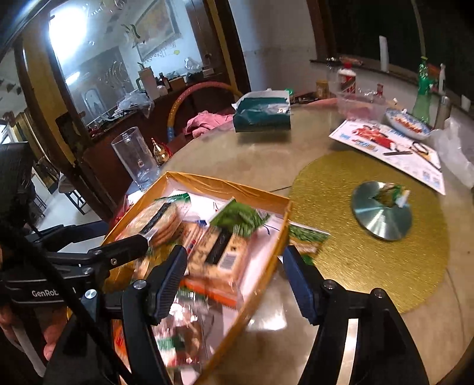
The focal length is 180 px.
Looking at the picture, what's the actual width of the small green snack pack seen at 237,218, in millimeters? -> 49 mm, roughly.
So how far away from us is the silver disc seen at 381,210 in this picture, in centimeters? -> It's 21.1 cm away.
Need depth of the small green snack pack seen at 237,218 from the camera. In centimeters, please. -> It's roughly 20.0 cm from the lens.
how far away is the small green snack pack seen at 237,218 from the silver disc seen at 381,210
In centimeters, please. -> Roughly 21.9 cm in a straight line.
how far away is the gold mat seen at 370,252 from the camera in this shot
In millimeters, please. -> Estimated at 185 mm.
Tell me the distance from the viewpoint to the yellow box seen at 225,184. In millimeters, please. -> Its depth is about 256 mm.
